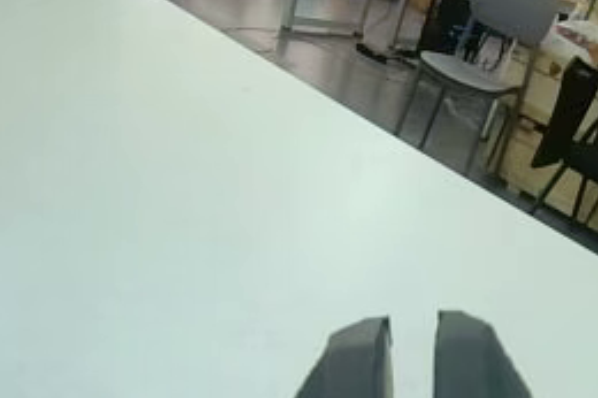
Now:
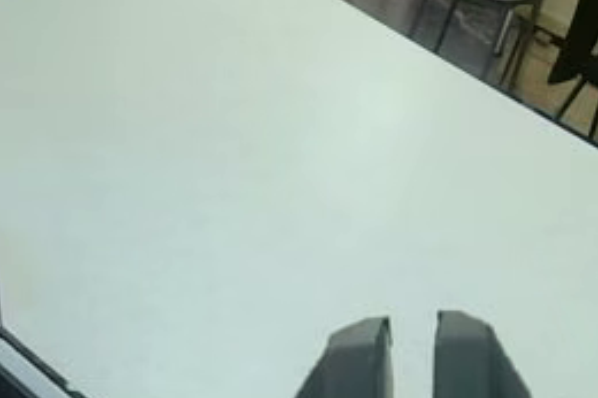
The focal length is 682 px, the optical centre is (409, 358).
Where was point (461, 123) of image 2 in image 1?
[435, 212]
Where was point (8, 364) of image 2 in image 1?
out of view
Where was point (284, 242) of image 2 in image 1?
[252, 330]
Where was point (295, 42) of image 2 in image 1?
[279, 135]
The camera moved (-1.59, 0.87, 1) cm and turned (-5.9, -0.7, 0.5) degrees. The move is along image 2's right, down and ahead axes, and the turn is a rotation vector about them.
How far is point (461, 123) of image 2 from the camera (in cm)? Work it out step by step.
In image 1: (435, 212)
Lens distortion: small
With the camera's turn undone = (435, 212) rotated by (5.9, 0.7, -0.5) degrees = (443, 136)
Parallax in x = 443 - 461 = -18 px
Pixels from centre = 443 - 409 = 34 px
Depth = (focal length * move right - pixels from centre * move ahead) / parallax = (682 * (-1.59) - 34 * 1) / (-18) = (-1084.38 - 34) / (-18) = -1118.38 / (-18) = 62.1 cm
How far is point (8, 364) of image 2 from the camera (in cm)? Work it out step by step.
In image 1: out of view, so can't triangulate
Depth ~ 22.6 cm
